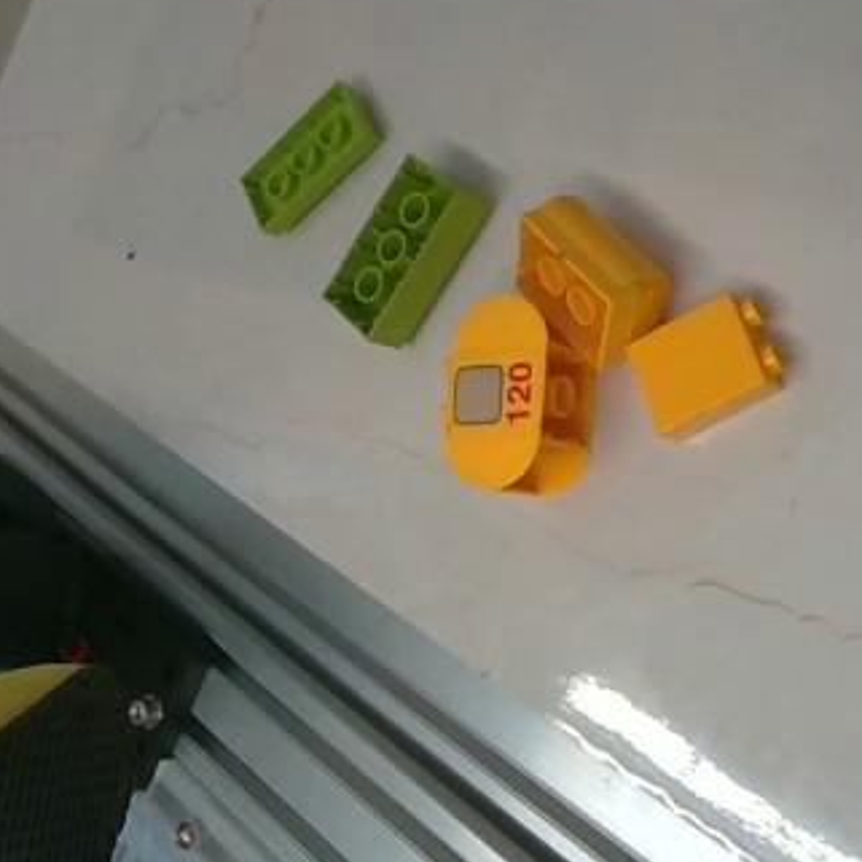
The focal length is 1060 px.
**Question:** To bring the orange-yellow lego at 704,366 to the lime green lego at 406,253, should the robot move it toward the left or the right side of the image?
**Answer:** left

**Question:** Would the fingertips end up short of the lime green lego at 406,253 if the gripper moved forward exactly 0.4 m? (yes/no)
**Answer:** no

